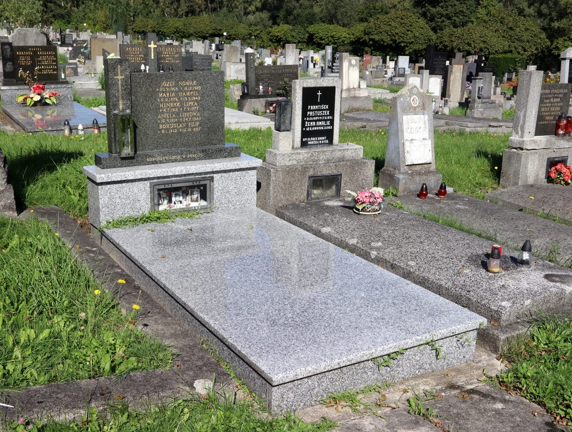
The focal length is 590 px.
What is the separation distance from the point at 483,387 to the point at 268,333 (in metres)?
1.45

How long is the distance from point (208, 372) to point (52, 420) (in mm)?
912

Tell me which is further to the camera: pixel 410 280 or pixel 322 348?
pixel 410 280

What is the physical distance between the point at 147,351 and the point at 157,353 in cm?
6

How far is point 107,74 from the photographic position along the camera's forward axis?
595 centimetres

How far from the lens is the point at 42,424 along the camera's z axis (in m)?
2.93

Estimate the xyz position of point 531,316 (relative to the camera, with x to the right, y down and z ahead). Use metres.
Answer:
(1.90, 0.78, 4.58)

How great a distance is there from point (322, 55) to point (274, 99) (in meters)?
17.4

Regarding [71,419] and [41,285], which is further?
[41,285]

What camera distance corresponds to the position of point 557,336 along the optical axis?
4297mm

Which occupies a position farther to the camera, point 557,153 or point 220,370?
point 557,153

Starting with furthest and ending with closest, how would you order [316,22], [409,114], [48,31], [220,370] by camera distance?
[316,22] > [48,31] > [409,114] > [220,370]

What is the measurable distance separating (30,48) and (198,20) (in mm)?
32214

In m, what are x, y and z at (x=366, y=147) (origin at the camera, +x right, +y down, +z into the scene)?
(1.42, -1.21, 10.48)

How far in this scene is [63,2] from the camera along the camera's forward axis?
50.4 m

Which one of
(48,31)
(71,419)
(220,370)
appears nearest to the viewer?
(71,419)

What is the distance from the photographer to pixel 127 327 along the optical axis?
401 centimetres

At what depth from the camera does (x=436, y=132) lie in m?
13.1

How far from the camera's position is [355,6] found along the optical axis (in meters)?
51.6

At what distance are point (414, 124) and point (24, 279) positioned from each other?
5.43 metres

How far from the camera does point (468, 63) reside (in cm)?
2514

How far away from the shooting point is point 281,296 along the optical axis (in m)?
4.42

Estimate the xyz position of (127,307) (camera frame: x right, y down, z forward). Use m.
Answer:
(-1.16, 0.67, 4.35)
